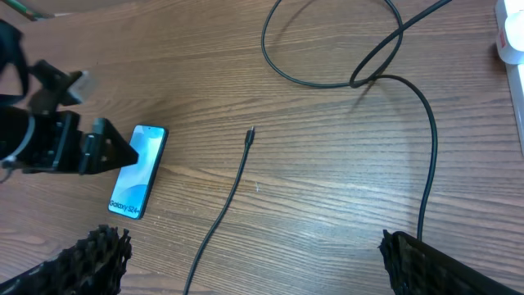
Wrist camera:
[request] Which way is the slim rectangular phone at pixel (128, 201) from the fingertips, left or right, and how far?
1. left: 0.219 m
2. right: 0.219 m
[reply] 1
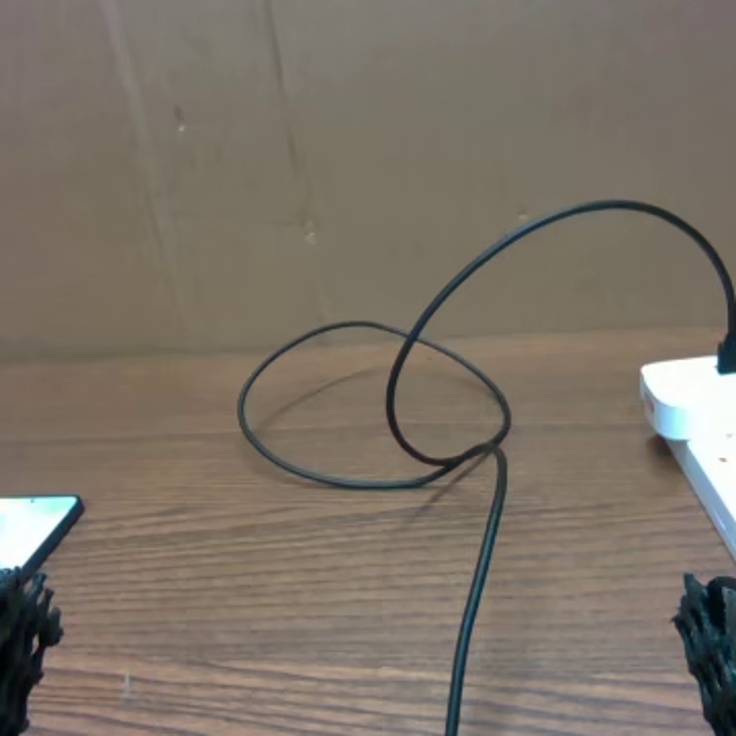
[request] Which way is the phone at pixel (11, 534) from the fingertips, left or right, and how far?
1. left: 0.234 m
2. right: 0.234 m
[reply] 1
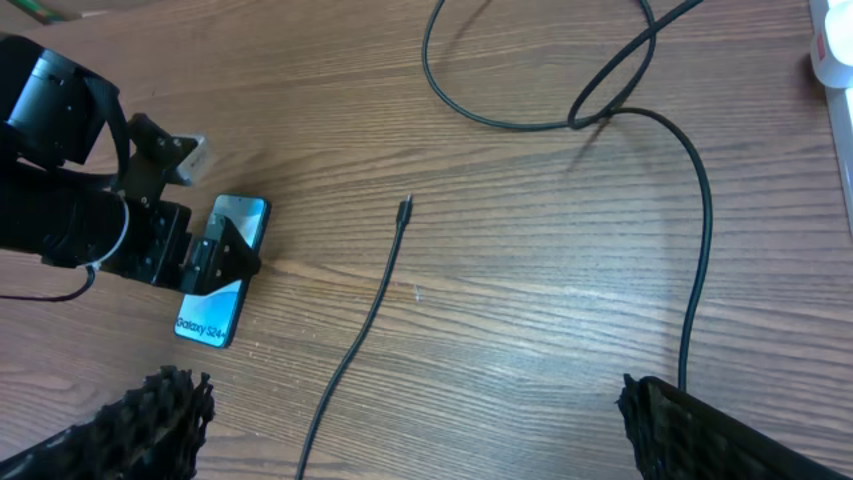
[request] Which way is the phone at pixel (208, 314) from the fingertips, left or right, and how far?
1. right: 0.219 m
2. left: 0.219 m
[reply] 2
